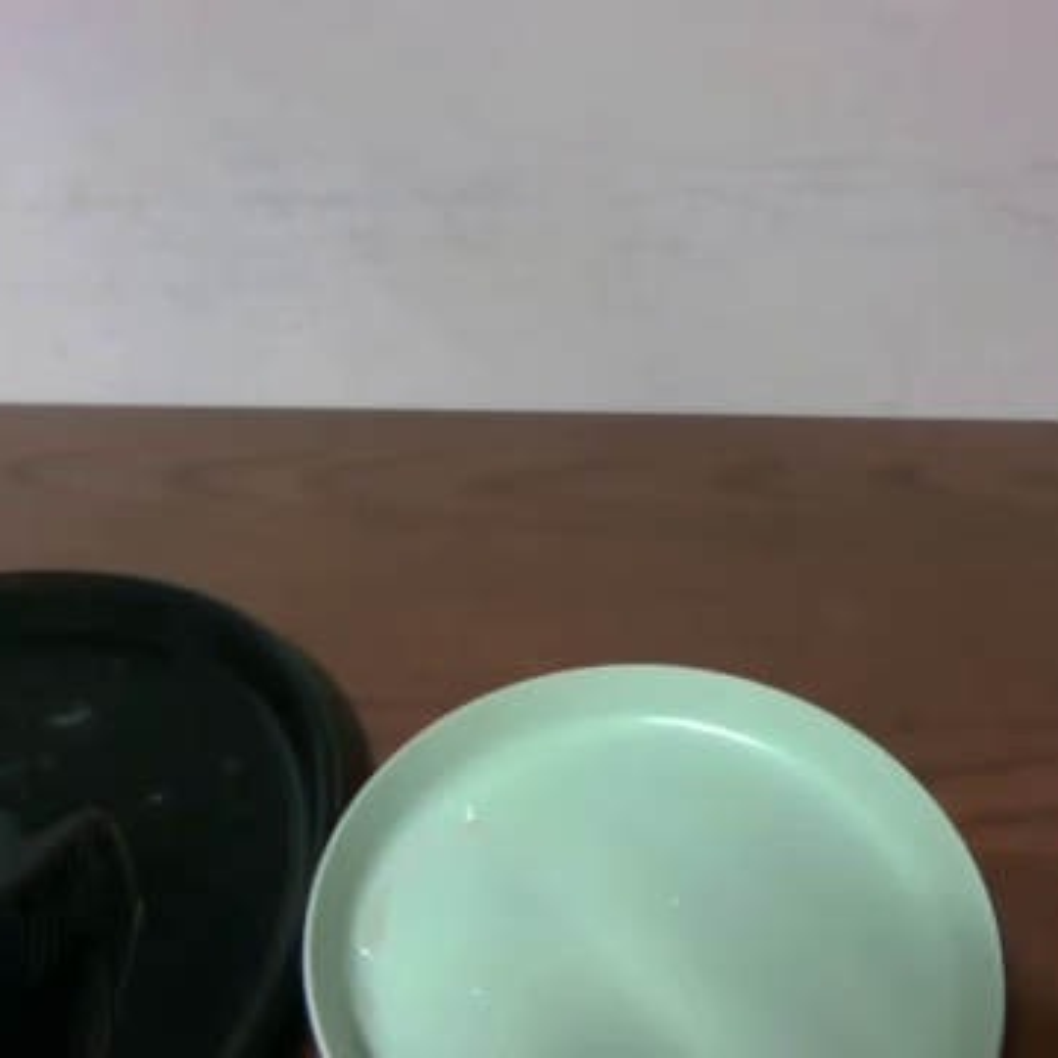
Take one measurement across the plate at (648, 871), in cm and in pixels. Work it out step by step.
Actual size: about 18.6 cm
Opposite edges: (321, 862), (971, 862)
Size in the image = 971 - 321 = 650 px
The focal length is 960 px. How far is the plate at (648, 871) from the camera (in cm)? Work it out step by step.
Distance = focal length * actual size / size in the image = 960 * 18.6 / 650 = 27.5 cm
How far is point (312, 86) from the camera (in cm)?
54.6
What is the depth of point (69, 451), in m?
0.61
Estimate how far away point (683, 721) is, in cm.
33.4
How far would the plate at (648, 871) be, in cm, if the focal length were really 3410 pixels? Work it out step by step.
Distance = focal length * actual size / size in the image = 3410 * 18.6 / 650 = 97.6 cm
